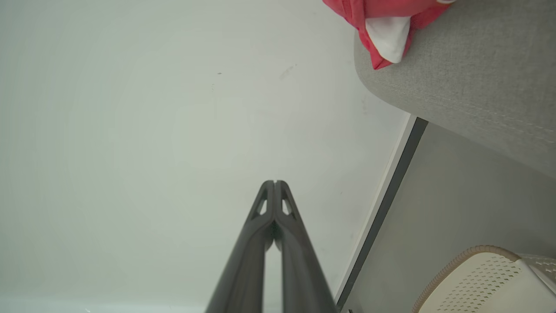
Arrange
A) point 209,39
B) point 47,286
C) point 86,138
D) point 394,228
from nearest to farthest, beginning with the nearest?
point 209,39
point 86,138
point 394,228
point 47,286

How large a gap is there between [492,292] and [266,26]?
0.708m

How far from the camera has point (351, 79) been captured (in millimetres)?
534

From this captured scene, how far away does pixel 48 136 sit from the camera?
1.816ft

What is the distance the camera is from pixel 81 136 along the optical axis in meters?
0.565

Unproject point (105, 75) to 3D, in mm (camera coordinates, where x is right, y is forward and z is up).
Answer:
(-415, 499, 242)

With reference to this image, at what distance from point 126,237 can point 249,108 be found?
0.651 meters

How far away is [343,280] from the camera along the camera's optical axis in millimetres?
929

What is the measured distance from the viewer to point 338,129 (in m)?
0.598

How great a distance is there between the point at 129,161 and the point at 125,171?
4.1 cm

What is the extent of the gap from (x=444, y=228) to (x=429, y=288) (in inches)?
8.64

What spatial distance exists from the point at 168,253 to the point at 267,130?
62.0 centimetres

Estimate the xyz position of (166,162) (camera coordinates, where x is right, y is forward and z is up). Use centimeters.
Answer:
(-32.4, 62.3, 3.5)

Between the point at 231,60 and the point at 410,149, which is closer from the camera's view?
the point at 231,60

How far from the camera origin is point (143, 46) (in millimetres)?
476

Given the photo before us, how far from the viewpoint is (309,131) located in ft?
1.957

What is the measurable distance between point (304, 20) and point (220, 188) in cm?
50.8

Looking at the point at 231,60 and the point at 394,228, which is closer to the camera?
the point at 231,60

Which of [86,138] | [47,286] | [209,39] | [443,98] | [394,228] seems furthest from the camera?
[47,286]

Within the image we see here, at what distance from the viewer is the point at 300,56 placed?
503mm

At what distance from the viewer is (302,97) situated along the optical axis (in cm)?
55.1

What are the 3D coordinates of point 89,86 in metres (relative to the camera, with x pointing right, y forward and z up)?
(-0.463, 0.507, 0.220)

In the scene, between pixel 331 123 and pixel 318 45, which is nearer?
pixel 318 45
